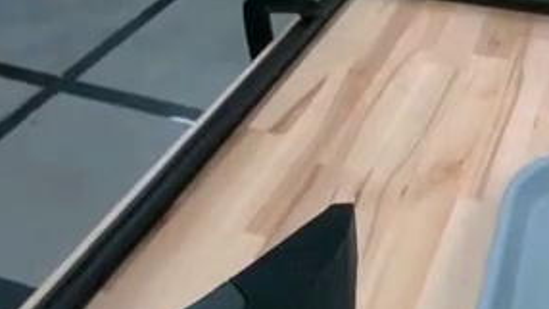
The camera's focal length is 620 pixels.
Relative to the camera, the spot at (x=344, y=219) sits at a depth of 9.8 centimetres.
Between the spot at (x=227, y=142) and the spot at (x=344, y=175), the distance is 12.3 centimetres.
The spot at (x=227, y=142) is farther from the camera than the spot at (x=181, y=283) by 11.5 centimetres.
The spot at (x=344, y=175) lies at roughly 55.7 centimetres from the camera.
